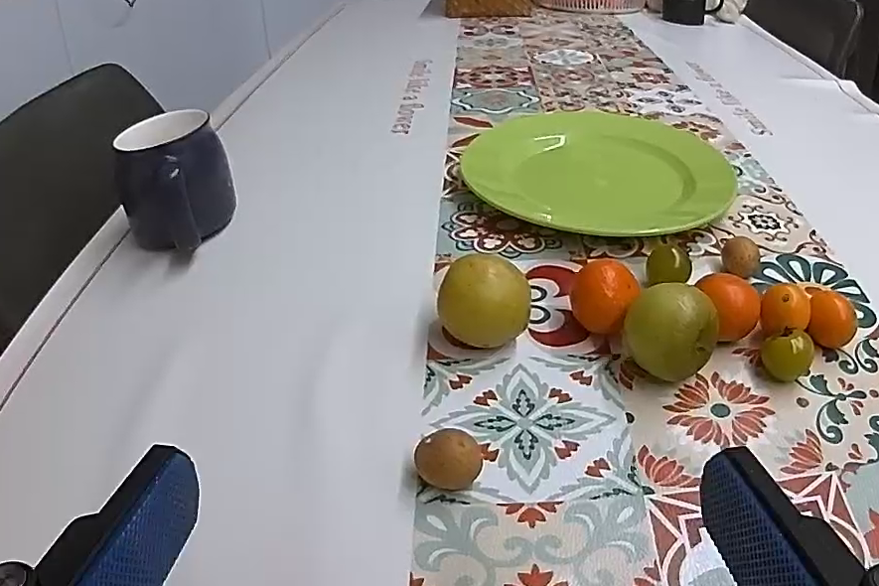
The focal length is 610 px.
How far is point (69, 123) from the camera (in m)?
0.522
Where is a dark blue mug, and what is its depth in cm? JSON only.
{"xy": [171, 165], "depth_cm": 38.7}
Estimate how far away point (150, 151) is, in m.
0.382
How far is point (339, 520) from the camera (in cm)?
24.2
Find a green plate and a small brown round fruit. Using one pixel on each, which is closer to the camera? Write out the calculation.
Green plate: pixel (591, 174), depth ≈ 47.8 cm
Small brown round fruit: pixel (447, 461), depth ≈ 24.2 cm
Depths: 24.2 < 47.8
Answer: small brown round fruit
